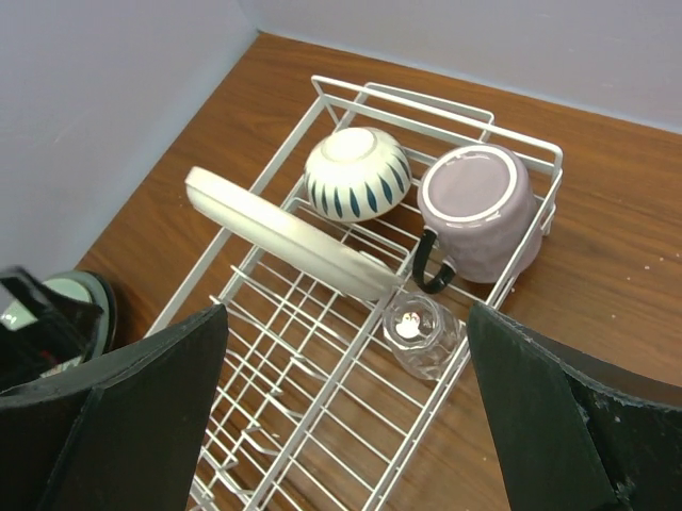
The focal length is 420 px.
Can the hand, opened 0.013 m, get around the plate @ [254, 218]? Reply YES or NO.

NO

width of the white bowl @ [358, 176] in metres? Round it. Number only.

0.10

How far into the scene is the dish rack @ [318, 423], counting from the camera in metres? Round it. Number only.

0.42

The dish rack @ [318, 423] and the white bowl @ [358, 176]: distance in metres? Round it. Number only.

0.25

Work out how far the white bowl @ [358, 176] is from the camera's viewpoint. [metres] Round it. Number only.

0.39

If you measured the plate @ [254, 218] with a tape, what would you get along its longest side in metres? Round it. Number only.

0.16

